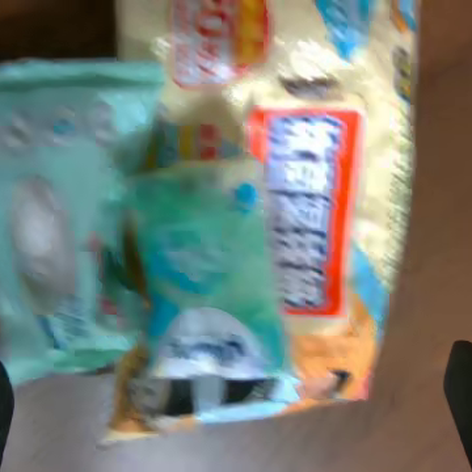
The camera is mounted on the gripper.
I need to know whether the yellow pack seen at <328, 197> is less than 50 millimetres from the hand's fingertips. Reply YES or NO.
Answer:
NO
